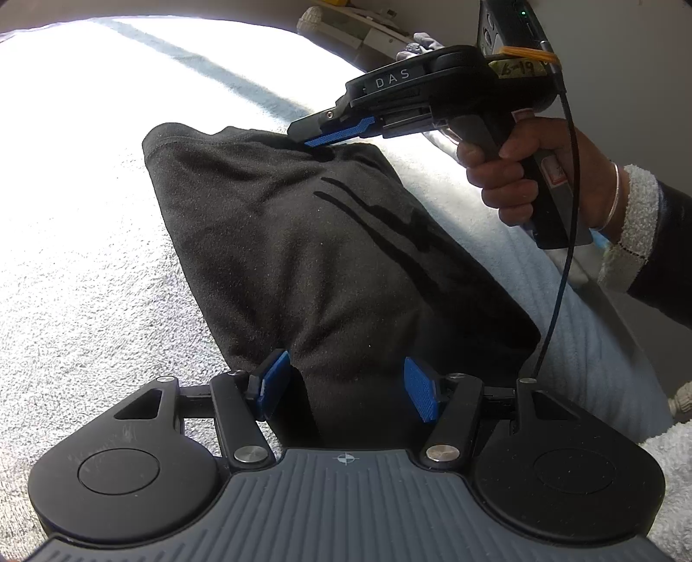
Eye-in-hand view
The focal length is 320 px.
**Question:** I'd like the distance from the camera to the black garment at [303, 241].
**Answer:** Somewhere near 19.7 centimeters.

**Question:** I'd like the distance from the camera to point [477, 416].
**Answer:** Somewhere near 7.7 centimeters.

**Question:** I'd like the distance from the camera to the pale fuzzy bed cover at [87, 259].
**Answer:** Somewhere near 12.8 centimeters.

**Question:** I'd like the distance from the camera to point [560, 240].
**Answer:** Somewhere near 19.8 centimeters.

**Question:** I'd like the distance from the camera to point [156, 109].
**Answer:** Somewhere near 23.4 centimeters.

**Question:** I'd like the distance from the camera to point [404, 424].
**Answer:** Somewhere near 15.1 centimeters.

